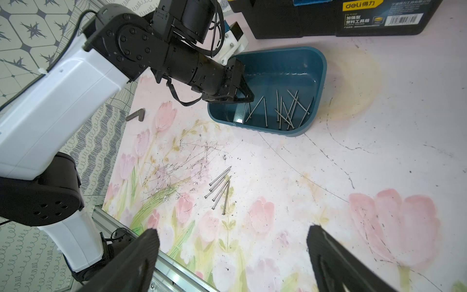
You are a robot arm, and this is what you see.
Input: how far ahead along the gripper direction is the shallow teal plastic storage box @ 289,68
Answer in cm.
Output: about 33.9 centimeters
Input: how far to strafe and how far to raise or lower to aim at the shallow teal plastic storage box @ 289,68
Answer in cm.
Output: 12.8 centimeters right / 6.3 centimeters up
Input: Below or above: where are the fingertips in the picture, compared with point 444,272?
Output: above
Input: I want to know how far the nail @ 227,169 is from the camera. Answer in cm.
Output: about 40.9 centimeters
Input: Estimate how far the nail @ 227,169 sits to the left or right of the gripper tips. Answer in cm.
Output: 1.1 centimeters left
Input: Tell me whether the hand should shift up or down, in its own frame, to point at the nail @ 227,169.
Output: down
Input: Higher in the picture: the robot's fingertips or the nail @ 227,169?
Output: the nail @ 227,169
